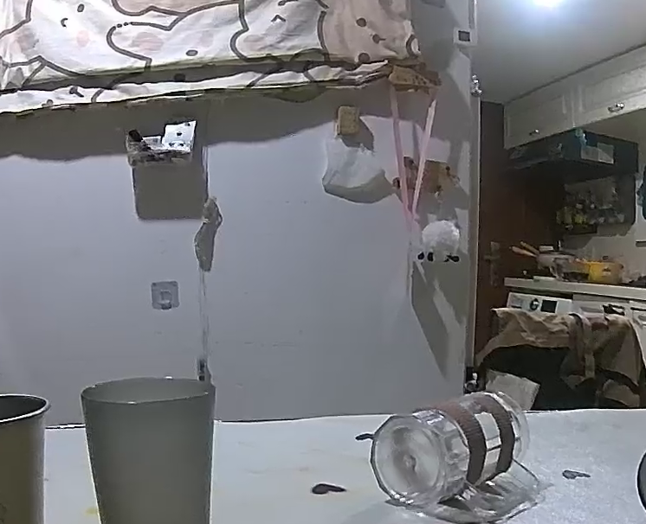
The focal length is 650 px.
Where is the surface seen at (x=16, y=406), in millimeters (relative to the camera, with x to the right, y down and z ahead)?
(-185, 78, 352)

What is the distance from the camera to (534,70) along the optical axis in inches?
118.94

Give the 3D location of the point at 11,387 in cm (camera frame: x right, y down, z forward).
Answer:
(-65.4, 23.0, 122.7)

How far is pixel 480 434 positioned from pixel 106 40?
114.0cm

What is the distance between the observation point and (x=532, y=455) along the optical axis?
591mm

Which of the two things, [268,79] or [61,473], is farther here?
[268,79]

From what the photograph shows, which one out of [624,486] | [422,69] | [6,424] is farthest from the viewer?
[422,69]

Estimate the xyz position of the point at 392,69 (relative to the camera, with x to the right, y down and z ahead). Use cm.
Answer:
(14.2, -42.0, 134.4)

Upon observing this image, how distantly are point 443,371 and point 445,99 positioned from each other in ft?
2.00

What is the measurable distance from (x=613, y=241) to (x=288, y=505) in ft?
10.39

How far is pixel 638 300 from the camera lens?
2378mm

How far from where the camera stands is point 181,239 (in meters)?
1.31

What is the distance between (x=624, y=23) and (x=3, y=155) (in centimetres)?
220.7

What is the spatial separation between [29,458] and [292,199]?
1.06 metres

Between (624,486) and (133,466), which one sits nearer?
(133,466)

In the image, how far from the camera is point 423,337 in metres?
1.39

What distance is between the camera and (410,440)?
453mm

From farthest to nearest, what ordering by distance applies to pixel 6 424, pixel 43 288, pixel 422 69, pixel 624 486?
pixel 422 69 → pixel 43 288 → pixel 624 486 → pixel 6 424

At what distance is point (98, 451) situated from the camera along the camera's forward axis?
31.6 centimetres

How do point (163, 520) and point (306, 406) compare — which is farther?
point (306, 406)

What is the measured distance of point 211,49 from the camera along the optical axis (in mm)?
1283

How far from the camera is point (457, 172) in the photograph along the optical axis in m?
1.41

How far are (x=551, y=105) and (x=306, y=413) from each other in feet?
8.17
